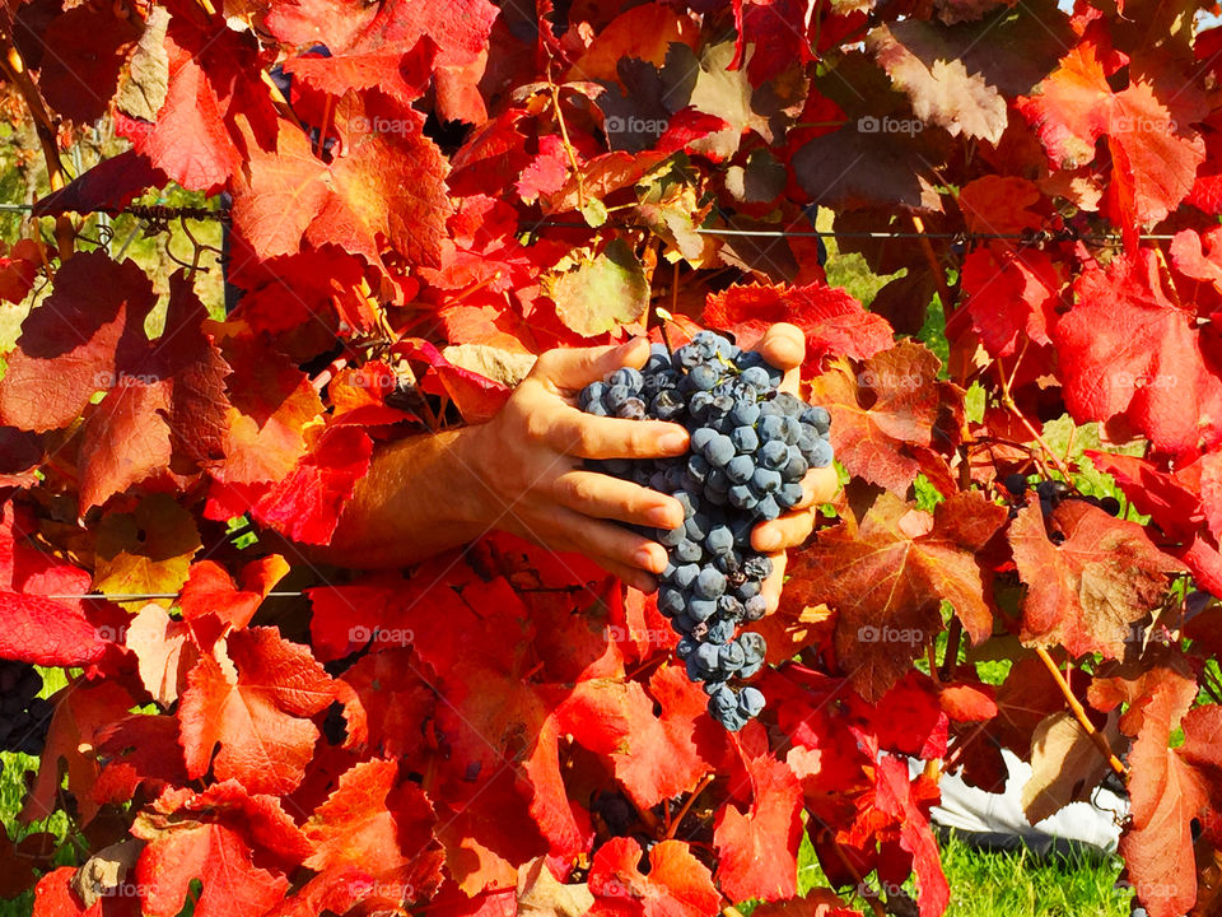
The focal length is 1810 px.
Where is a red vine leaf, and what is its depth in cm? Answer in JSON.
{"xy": [901, 581], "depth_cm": 100.0}
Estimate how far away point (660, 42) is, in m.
1.068
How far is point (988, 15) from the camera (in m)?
0.996
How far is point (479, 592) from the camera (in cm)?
101.5
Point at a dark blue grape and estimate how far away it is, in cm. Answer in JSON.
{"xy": [717, 496], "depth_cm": 87.1}
